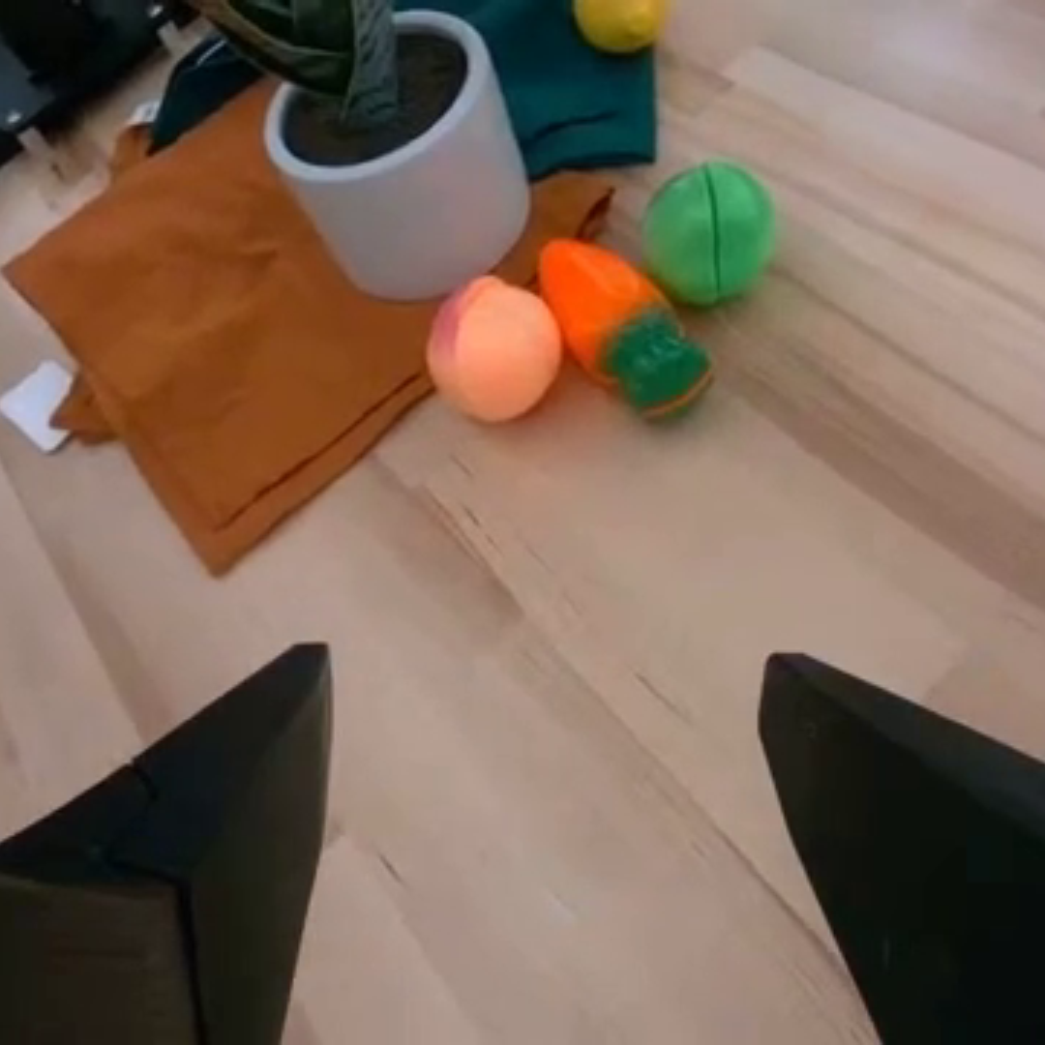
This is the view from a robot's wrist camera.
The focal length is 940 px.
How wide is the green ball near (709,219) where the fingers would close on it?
0.046 m.
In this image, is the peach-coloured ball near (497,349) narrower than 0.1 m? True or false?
True.
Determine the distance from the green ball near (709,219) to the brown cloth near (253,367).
0.204 m.
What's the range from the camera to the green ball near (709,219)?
0.332 m.
